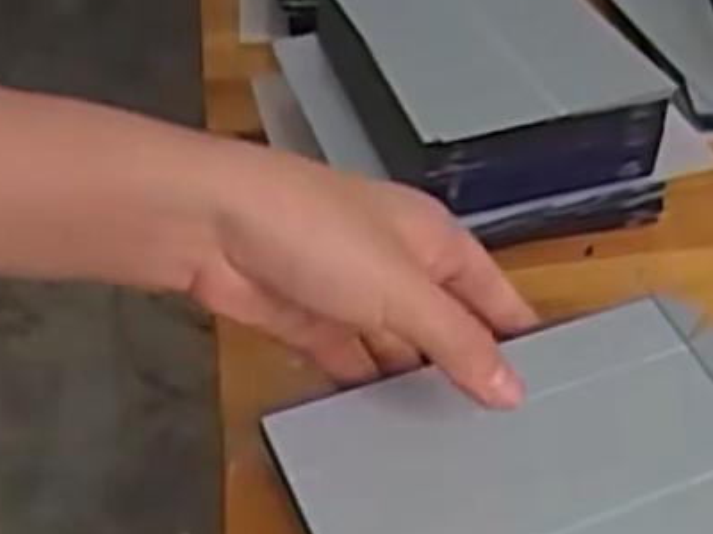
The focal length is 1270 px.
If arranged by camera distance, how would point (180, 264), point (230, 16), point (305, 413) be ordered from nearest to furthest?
point (180, 264) < point (305, 413) < point (230, 16)

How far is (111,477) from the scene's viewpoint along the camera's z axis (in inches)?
58.52

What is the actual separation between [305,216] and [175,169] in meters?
0.04

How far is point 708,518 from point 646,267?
0.477ft

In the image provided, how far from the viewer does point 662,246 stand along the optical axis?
0.53 m

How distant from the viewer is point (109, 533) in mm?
1429

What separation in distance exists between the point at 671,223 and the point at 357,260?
8.29 inches

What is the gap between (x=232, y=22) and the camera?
693mm

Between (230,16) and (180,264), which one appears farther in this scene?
(230,16)

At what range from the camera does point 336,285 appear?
0.38 m

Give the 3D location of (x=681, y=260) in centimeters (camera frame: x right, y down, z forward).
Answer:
(13.6, -0.3, 52.0)

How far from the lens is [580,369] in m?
0.44

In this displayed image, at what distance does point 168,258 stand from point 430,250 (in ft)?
0.27

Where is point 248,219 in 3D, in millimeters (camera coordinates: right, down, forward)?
(-31, -14, 370)

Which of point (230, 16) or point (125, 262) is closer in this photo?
point (125, 262)

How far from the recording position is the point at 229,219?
1.217 feet

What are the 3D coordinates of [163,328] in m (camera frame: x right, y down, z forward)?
(-0.243, 0.078, 1.639)

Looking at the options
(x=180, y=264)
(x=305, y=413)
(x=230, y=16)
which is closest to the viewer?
(x=180, y=264)

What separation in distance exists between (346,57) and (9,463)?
108.9cm

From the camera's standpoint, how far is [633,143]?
497 millimetres

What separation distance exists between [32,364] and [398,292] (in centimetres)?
140.4

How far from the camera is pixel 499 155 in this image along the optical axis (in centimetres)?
48.4
